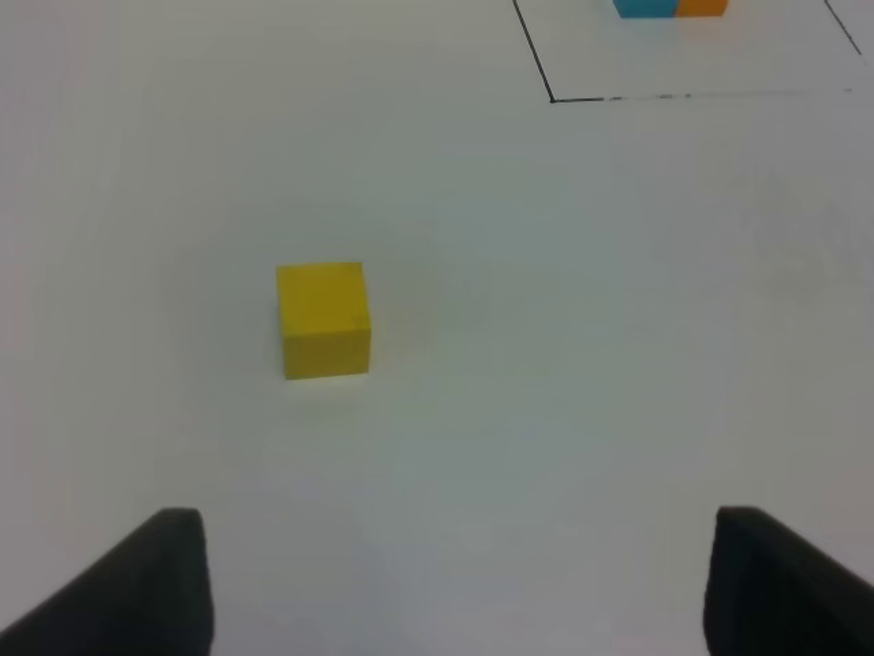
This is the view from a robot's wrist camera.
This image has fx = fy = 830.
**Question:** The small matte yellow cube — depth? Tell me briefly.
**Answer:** From the lens, the small matte yellow cube is about 0.368 meters away.

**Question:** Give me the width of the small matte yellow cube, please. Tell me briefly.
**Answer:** The span of the small matte yellow cube from edge to edge is 0.038 meters.

